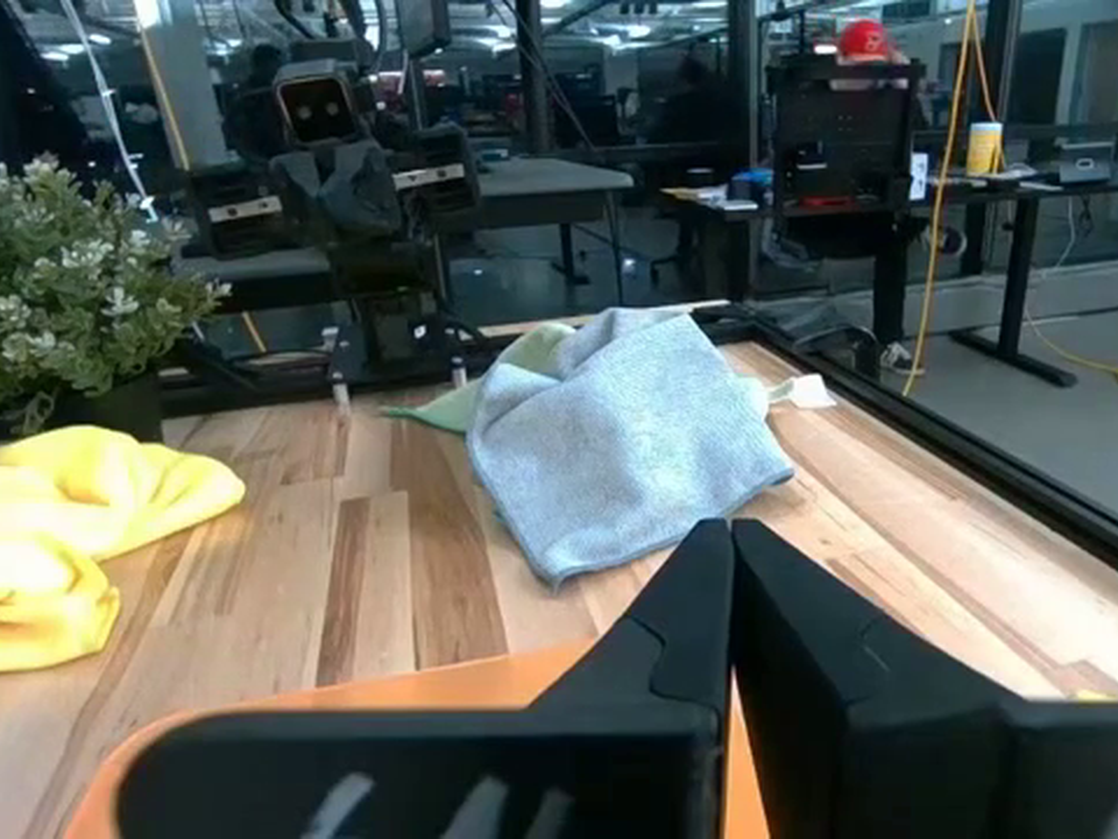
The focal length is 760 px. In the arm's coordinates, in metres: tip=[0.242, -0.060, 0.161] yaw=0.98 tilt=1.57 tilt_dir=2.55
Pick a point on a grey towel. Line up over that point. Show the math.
Grey towel: at (620, 441)
Going straight down, the gripper lands: below the image
Error right in the image ≈ -0.038 m
Error up in the image ≈ 0.330 m
Image right, in the arm's axes = (cos(yaw), sin(yaw)) = (cos(0.98), sin(0.98)) = (0.557, 0.830)
Image up, in the arm's axes = (-sin(yaw), cos(yaw)) = (-0.830, 0.557)
Move = error right * image right + error up * image up = -0.038 * (0.557, 0.830) + 0.330 * (-0.830, 0.557) = (-0.295, 0.152) m
Target = tip + move = (0.242, -0.060) + (-0.295, 0.152) = (-0.053, 0.092) m
Length of the move = sqrt((-0.295)^2 + 0.152^2) = 0.332 m
Lined up before the move (within 0.02 m)? 0.332 >= 0.02, so no
